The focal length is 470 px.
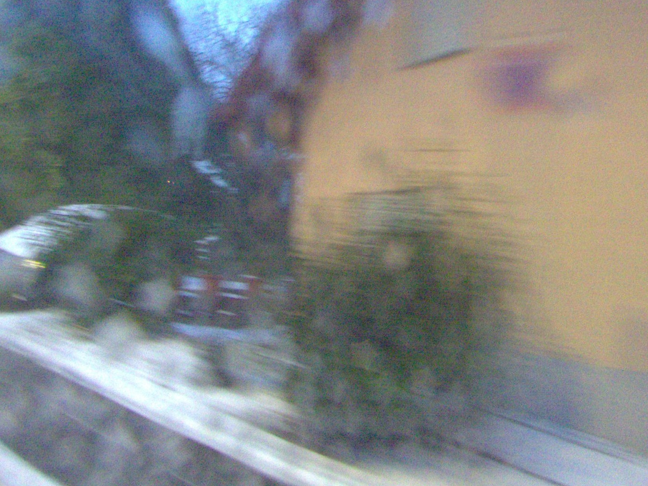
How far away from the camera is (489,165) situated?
516 centimetres

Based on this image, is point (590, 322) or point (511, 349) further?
point (511, 349)

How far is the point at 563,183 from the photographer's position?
460cm

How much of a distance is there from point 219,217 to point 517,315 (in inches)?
424

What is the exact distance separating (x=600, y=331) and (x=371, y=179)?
127 inches

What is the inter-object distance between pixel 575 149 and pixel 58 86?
34.0ft

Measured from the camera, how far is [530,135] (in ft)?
8.50

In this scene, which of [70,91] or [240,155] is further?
[240,155]

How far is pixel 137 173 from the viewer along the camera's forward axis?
35.9ft

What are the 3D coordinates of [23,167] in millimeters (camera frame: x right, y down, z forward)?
(-6003, -1456, 9449)

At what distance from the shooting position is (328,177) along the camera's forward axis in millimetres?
6849

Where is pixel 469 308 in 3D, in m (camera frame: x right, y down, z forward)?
(0.86, 0.37, 2.75)

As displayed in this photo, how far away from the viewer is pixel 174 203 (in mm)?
12297

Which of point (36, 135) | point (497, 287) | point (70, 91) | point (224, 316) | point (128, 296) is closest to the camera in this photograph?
point (497, 287)

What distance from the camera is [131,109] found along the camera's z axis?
36.0ft

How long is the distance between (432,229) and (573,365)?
7.37ft

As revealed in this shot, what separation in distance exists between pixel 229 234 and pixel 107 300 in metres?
6.57

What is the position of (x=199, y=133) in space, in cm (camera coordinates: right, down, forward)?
(-380, -324, 1439)

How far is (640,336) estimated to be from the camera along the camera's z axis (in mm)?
4035

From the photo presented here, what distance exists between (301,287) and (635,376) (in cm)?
309

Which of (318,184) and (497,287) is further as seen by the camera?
(318,184)

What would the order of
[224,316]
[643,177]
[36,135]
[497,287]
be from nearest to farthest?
[497,287], [643,177], [224,316], [36,135]

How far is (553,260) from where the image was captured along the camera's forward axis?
15.1 ft
